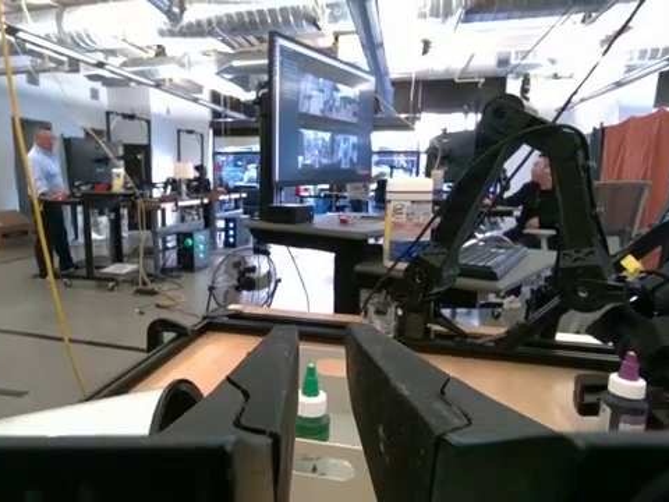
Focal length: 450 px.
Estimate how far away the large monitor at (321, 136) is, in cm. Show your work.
Actual size ≈ 39.2 cm
Edges: (321, 52), (321, 183)
Apparent size = 183 − 52 = 131 px
Depth = focal length × actual size ÷ apparent size = 450 × 39.2 ÷ 131 = 134.7 cm
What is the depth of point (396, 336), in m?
0.753
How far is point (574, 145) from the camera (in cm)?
55.1
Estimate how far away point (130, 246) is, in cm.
468.4
